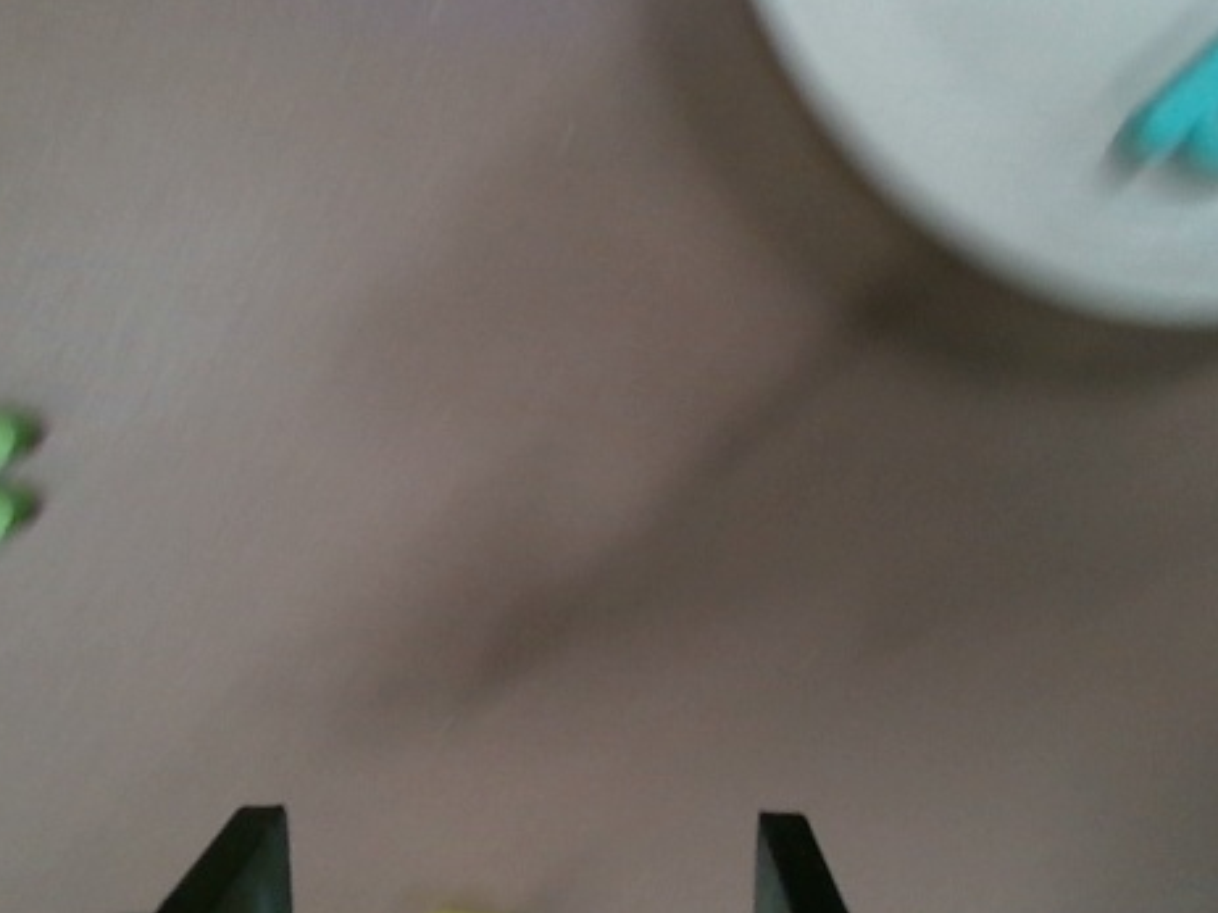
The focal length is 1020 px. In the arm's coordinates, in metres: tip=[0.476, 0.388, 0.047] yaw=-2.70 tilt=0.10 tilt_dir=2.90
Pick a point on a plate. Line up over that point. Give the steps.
Plate: at (977, 6)
Where the gripper would land: (522, 715)
Offset right in the image ≈ 0.090 m
Offset up in the image ≈ 0.141 m
Image right, in the arm's axes = (cos(yaw), sin(yaw)) = (cos(-2.70), sin(-2.70)) = (-0.904, -0.427)
Image up, in the arm's axes = (-sin(yaw), cos(yaw)) = (0.427, -0.904)
Move = offset right · image right + offset up · image up = 0.090 · (-0.904, -0.427) + 0.141 · (0.427, -0.904) = (-0.021, -0.166) m
Target = tip + move = (0.476, 0.388) + (-0.021, -0.166) = (0.455, 0.222) m
Length of the move = √((-0.021)² + (-0.166)²) = 0.167 m
Lined up before the move (within 0.02 m)? 0.167 ≥ 0.02, so no
